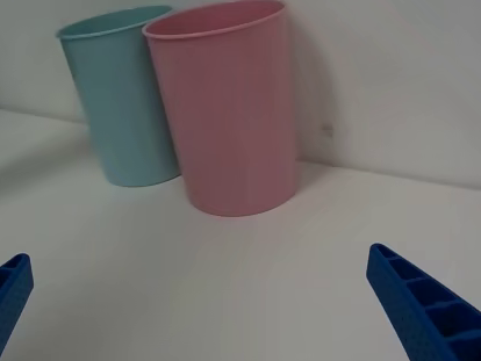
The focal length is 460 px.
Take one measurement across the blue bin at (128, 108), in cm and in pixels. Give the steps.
True size ~ 26.1 cm
Opposite edges: (113, 12), (124, 186)
Size in the image = sqrt((124 - 113)**2 + (186 - 12)**2) = 174 px
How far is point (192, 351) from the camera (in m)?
0.380
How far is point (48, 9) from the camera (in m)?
0.829
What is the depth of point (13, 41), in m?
0.946
